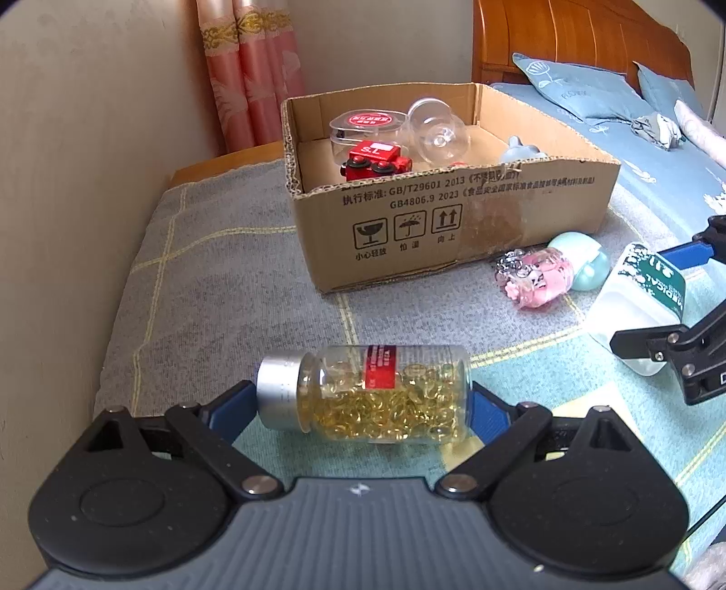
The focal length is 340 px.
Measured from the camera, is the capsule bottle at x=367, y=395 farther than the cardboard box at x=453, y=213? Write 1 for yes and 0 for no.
0
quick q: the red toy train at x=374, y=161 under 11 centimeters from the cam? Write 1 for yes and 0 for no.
0
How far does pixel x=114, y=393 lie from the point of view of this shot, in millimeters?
Approx. 181 millimeters.
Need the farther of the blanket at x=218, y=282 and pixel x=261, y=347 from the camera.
The blanket at x=218, y=282.
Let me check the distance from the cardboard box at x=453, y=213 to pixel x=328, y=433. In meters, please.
Approx. 0.143 meters.
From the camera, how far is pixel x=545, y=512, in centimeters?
Approx. 4.6 centimeters.
